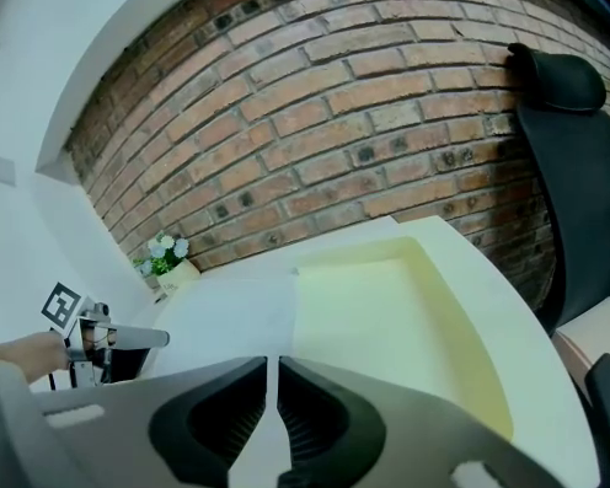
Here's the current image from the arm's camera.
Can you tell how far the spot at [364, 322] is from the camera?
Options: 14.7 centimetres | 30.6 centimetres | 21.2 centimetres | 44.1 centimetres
21.2 centimetres
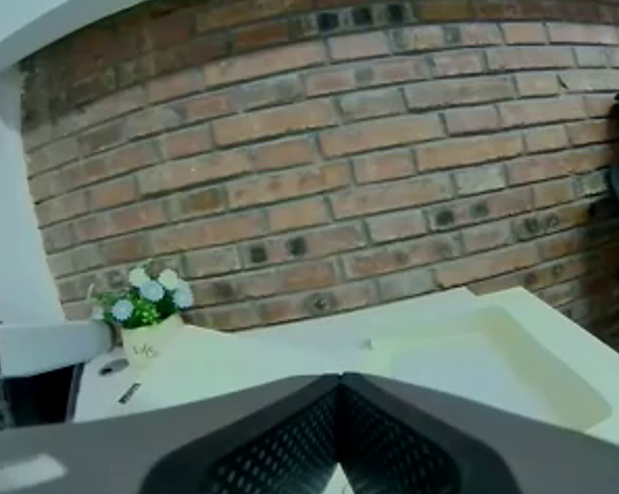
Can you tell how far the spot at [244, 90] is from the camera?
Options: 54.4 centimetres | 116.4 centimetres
54.4 centimetres
